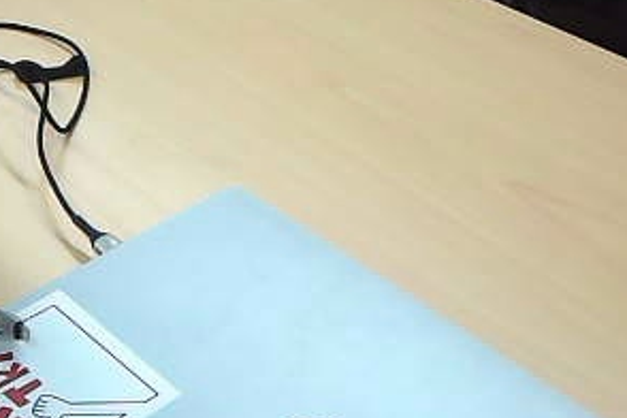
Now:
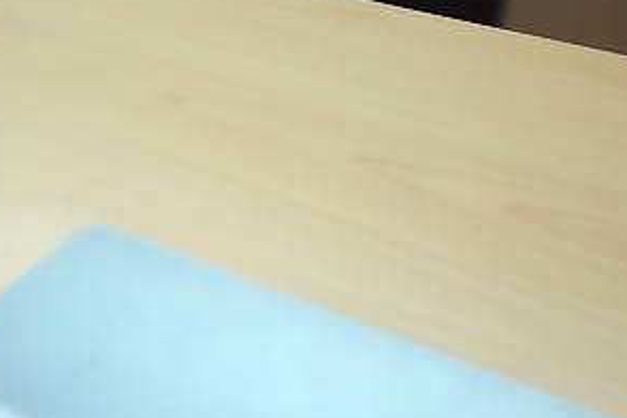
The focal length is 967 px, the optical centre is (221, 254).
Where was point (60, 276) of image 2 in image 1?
[200, 232]
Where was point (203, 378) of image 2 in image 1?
[326, 365]
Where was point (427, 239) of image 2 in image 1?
[569, 278]
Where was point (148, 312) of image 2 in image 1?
[280, 287]
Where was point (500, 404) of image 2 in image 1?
out of view
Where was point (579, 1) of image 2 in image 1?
out of view
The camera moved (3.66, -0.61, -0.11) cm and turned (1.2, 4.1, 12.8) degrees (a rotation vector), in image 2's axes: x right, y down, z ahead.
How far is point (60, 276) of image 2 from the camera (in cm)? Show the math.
In image 1: (200, 232)
Lens distortion: small
Corrected for the turn = (200, 232) rotated by (-1.2, -4.1, -12.8) degrees = (129, 265)
Shift in x = 129 - 60 = 69 px
Pixels from centre = 129 - 221 = -92 px
Depth = (focal length · move right - pixels from centre · move ahead) / shift = (967 · 3.66 - (-92) · (-0.11)) / 69 = (3539.22 - 10.12) / 69 = 3529.1 / 69 = 51.1 cm
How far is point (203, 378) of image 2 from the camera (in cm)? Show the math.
In image 1: (326, 365)
Lens distortion: small
Corrected for the turn = (326, 365) rotated by (-1.2, -4.1, -12.8) degrees = (281, 366)
Shift in x = 281 - 203 = 78 px
Pixels from centre = 281 - 221 = 60 px
Depth = (focal length · move right - pixels from centre · move ahead) / shift = (967 · 3.66 - 60 · (-0.11)) / 78 = (3539.22 - (-6.6)) / 78 = 3545.82 / 78 = 45.5 cm
